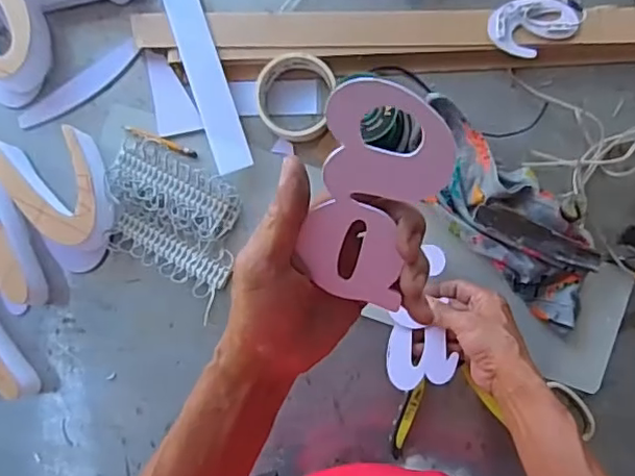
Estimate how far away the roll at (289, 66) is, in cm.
65.9
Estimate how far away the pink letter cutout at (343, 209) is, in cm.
33.3
